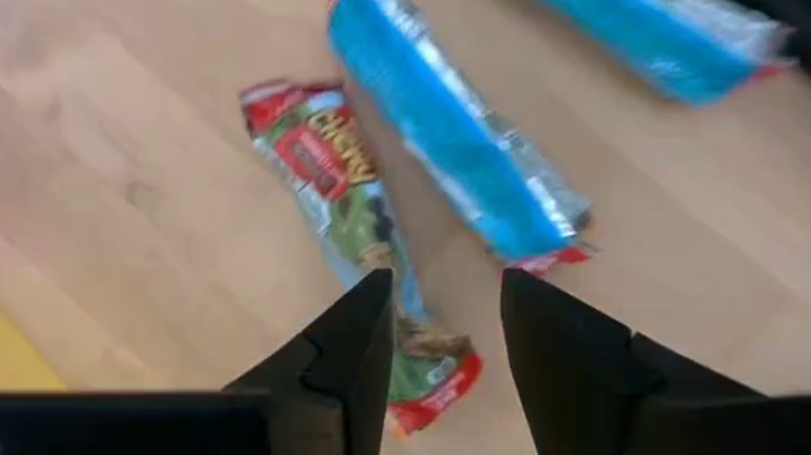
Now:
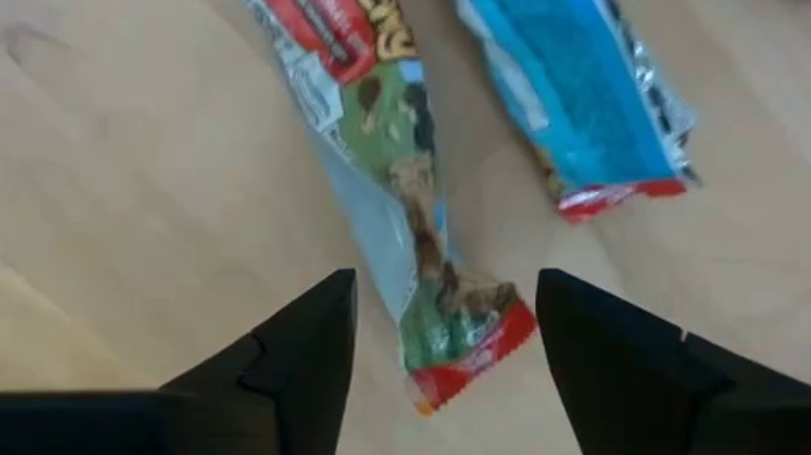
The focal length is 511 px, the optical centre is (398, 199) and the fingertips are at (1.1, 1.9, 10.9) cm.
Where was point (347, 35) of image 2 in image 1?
[328, 170]
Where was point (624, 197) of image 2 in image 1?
[549, 266]
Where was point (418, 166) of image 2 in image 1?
[376, 251]
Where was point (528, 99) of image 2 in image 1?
[465, 201]
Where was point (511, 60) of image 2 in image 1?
[446, 175]
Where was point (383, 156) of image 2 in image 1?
[356, 247]
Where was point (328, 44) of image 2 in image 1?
[318, 177]
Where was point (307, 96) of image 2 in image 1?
[309, 211]
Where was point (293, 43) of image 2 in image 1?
[297, 178]
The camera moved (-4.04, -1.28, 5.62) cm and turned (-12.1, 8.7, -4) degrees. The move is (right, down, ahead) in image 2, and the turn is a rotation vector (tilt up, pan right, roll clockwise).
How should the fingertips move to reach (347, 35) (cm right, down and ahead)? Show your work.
Same point in image 1: (328, 170)
Lens distortion: small
Corrected for the turn = (328, 170) rotated by (12.1, -8.7, 4) degrees = (249, 48)
Shift in x = 249 - 347 = -98 px
Pixels from centre = 249 - 398 = -149 px
Depth = (focal length * move right - pixels from centre * move ahead) / shift = (511 * (-4.04) - (-149) * 5.62) / (-98) = (-2064.44 - (-837.38)) / (-98) = -1227.06 / (-98) = 12.5 cm
Right of the camera = (x - centre x) * depth / focal length = (347 - 398) * 12.5 / 511 = -1.2 cm
Down from the camera = (y - centre y) * depth / focal length = (35 - 199) * 12.5 / 511 = -4.0 cm
From the fingertips = (right, down, depth) - fingertips = (-1.2, -4.0, 12.5) - (1.1, 1.9, 10.9) = (-2.3, -5.9, 1.6) cm
Would closing now pinch that exact spot? no
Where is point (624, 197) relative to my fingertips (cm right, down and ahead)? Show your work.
Same point in image 1: (549, 266)
Lens distortion: small
Corrected for the turn = (549, 266) rotated by (12.1, -8.7, 4) degrees = (466, 164)
Shift in x = 466 - 624 = -158 px
Pixels from centre = 466 - 398 = 68 px
Depth = (focal length * move right - pixels from centre * move ahead) / shift = (511 * (-4.04) - 68 * 5.62) / (-158) = (-2064.44 - 382.16) / (-158) = -2446.6 / (-158) = 15.5 cm
Right of the camera = (x - centre x) * depth / focal length = (624 - 398) * 15.5 / 511 = 6.9 cm
Down from the camera = (y - centre y) * depth / focal length = (197 - 199) * 15.5 / 511 = -0.1 cm
From the fingertips = (right, down, depth) - fingertips = (6.9, -0.1, 15.5) - (1.1, 1.9, 10.9) = (5.8, -2.0, 4.6) cm
Would closing now pinch that exact spot? no
